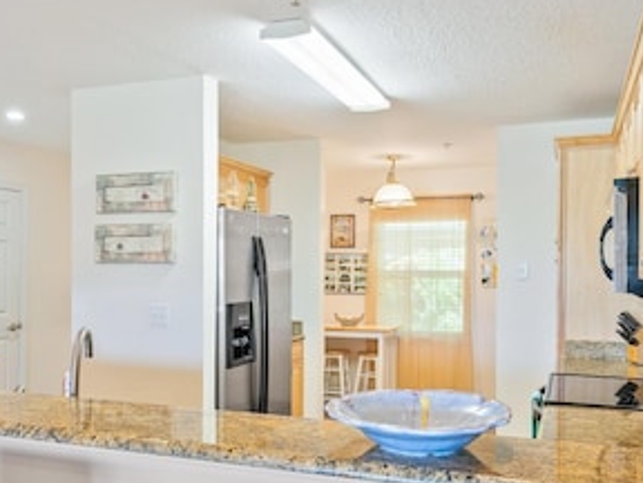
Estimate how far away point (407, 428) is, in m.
1.23
